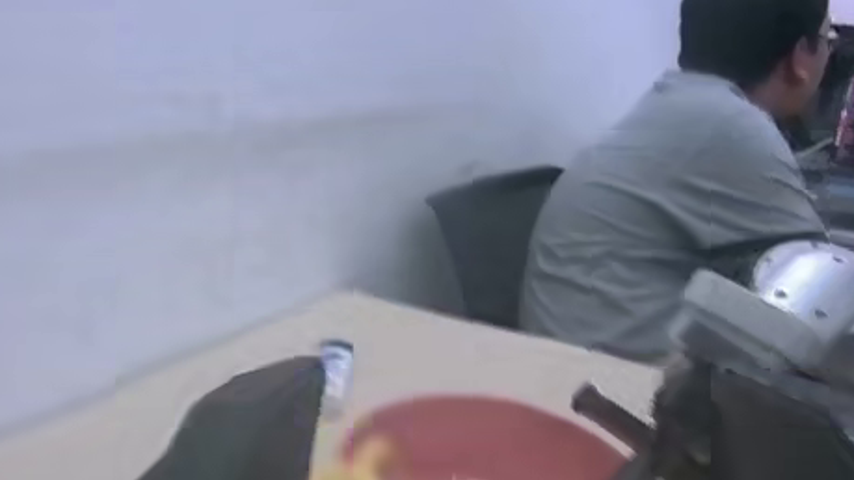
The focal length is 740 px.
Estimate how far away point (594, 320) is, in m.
1.056
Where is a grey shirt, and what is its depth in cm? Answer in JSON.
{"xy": [693, 179], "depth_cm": 97.9}
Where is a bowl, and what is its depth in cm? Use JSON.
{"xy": [495, 479], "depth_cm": 36.3}
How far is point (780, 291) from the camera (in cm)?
30.2
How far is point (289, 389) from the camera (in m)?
0.089
